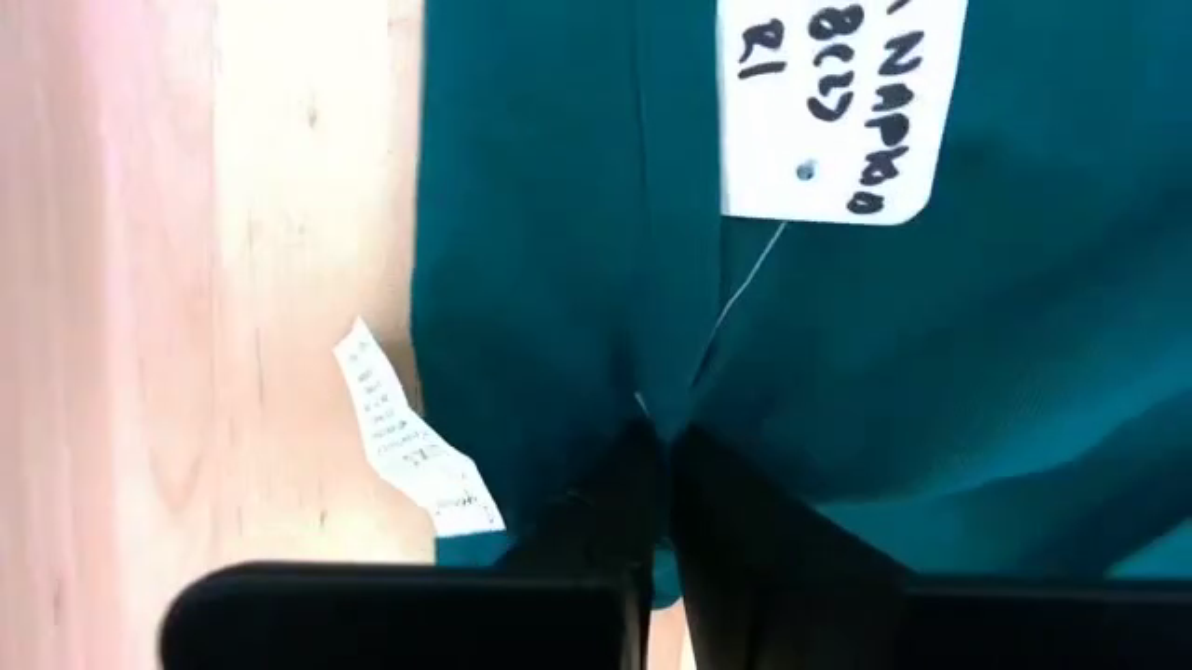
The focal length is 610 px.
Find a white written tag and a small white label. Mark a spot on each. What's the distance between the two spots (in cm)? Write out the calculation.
White written tag: pixel (829, 101), depth ≈ 9.4 cm
Small white label: pixel (414, 447), depth ≈ 11.2 cm
Gap in the image plane ≈ 9.1 cm
Depth gap = 11.2 − 9.4 = 1.8 cm
Total distance = √(gap in the image plane² + depth gap²) = √(9.1² + 1.8²) = 9.3 cm
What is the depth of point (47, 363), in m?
0.115
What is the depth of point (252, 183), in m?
0.109
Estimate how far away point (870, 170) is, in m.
0.095
